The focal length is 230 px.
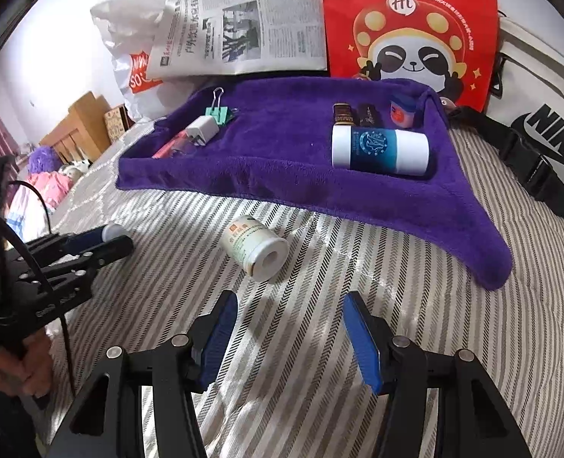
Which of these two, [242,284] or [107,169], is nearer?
[242,284]

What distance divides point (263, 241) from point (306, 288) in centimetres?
3.7

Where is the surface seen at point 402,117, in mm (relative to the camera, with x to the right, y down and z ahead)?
(127, -120, 204)

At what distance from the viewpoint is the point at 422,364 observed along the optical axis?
5.6 centimetres

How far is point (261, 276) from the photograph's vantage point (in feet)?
0.421

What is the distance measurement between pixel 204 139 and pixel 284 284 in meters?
0.196

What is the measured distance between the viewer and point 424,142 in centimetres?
14.0

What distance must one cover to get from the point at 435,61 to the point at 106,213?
440 millimetres

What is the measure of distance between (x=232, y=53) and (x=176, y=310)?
1.117 feet

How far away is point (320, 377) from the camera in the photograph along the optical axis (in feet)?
0.321

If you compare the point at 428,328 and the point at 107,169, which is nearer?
the point at 428,328

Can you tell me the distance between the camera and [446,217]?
0.370 ft

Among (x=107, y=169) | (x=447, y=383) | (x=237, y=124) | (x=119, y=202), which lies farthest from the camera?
(x=107, y=169)

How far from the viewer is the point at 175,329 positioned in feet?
0.412

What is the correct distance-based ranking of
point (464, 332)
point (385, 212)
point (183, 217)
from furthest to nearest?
point (183, 217) → point (385, 212) → point (464, 332)

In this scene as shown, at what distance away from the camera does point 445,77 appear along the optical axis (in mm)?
192

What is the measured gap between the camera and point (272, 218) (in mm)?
166

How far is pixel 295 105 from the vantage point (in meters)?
0.276

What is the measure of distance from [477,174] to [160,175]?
305 millimetres

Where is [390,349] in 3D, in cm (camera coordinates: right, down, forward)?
(3.8, 4.2, 6.8)

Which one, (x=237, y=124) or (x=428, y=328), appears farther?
(x=237, y=124)

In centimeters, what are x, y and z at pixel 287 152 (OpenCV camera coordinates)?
(0.5, -7.1, 20.8)

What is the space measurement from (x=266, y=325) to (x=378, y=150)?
0.450 ft
